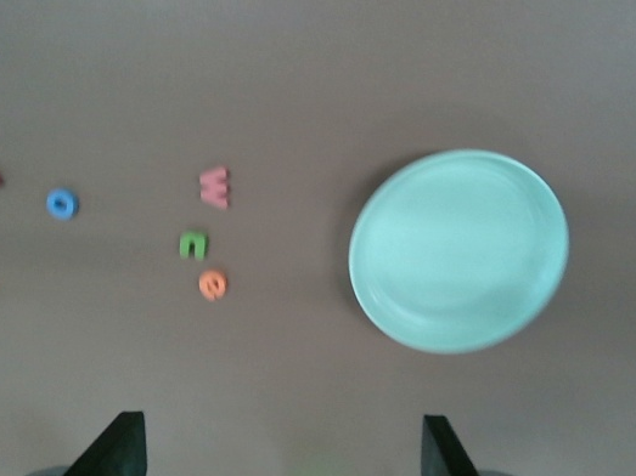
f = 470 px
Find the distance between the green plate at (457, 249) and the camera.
Around 44.6 centimeters.
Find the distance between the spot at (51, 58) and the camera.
Around 39.2 centimeters.
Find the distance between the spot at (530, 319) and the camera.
Around 47.7 centimeters.
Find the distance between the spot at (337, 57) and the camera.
Around 39.1 centimeters.
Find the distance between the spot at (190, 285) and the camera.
Around 46.5 centimeters.
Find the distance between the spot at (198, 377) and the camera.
Around 50.4 centimeters.
